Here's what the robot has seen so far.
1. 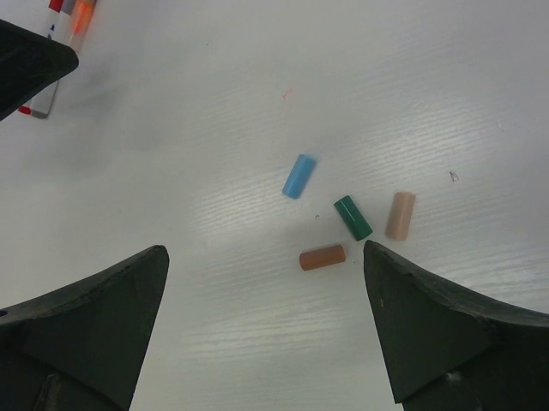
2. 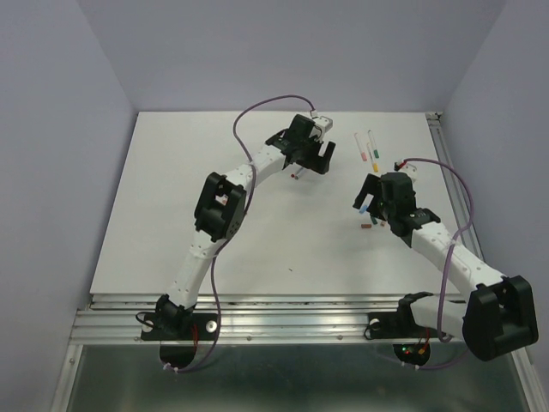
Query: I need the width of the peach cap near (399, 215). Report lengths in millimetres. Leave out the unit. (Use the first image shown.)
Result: 13
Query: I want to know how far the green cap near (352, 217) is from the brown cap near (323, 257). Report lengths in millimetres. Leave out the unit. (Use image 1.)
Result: 34
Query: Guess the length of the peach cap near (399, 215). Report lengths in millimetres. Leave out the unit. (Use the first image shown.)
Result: 32
